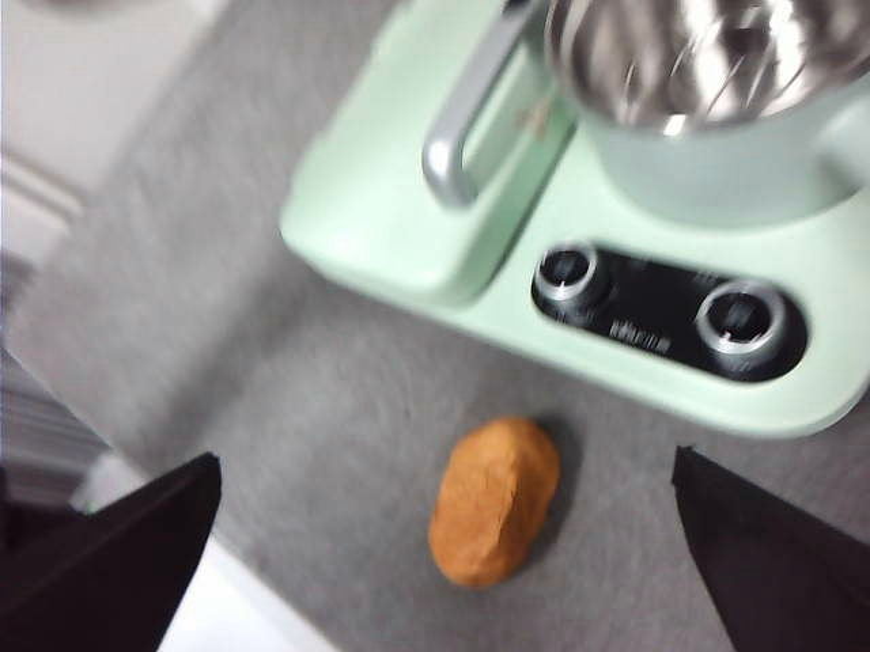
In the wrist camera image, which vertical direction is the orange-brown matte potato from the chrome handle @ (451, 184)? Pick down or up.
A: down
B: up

A

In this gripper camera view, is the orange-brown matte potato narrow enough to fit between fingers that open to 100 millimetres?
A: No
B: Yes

B

